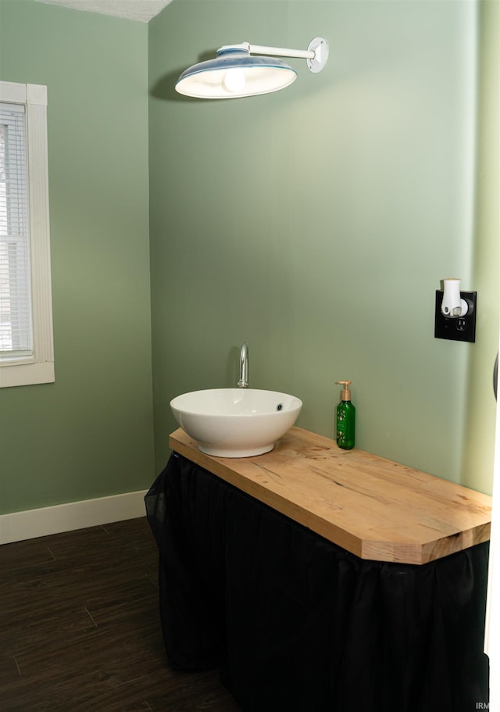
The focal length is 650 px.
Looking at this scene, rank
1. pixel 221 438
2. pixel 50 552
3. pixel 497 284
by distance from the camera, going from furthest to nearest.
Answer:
pixel 50 552 → pixel 221 438 → pixel 497 284

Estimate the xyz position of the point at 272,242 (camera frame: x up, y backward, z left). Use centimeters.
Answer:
(43, -251, -9)

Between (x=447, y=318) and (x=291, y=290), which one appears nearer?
(x=447, y=318)

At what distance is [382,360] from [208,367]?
119 cm

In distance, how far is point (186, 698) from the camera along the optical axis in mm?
2100

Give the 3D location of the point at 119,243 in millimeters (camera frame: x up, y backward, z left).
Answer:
(590, -3428, 686)

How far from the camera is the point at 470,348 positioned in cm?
170

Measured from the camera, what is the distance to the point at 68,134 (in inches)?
127

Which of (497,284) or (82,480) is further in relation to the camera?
(82,480)

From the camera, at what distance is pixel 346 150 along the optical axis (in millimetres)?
2088

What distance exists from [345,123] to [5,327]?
6.45 ft

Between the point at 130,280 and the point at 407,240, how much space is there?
1.94 m

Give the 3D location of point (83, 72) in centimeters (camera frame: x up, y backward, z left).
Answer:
(140, -323, 82)

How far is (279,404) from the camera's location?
2.27 meters

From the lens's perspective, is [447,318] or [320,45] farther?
[320,45]

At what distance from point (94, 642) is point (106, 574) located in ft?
1.77

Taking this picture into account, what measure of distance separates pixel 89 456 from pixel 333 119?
2.16m

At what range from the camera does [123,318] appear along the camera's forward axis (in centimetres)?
348

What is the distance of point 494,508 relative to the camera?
36.1 inches

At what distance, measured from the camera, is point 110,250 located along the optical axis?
11.2 feet

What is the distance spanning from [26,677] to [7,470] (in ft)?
4.09

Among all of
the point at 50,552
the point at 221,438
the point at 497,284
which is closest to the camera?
the point at 497,284

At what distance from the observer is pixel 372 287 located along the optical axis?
2.03 m
